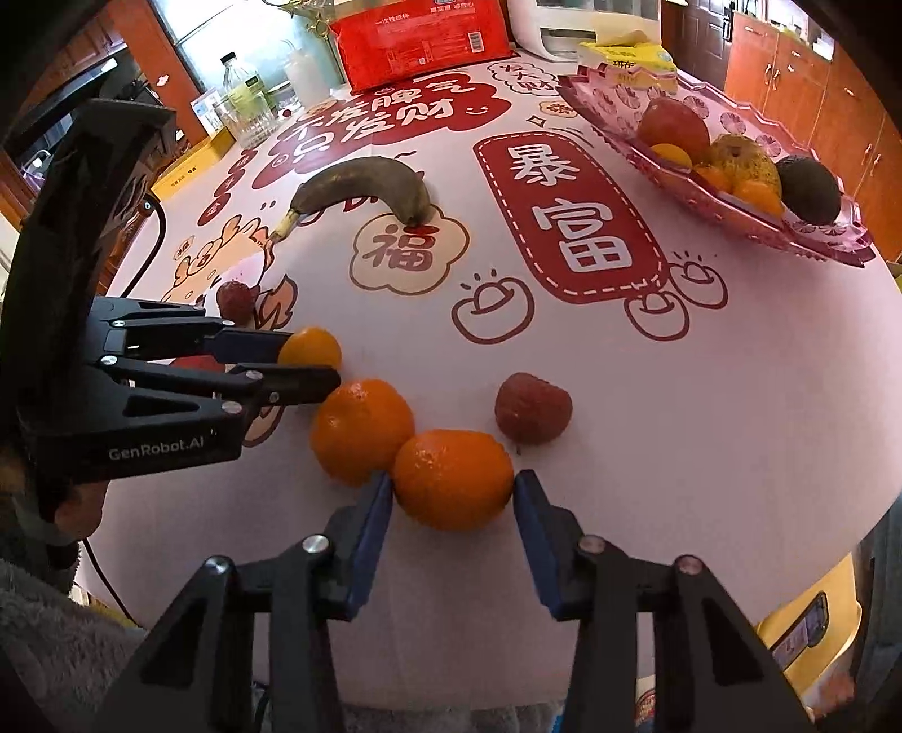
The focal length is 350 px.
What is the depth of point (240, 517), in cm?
15.8
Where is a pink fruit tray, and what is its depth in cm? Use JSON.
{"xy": [609, 118], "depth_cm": 19.5}
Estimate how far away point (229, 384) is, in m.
0.105
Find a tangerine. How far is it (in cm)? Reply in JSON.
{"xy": [361, 426], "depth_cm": 12.6}
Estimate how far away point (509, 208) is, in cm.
21.0
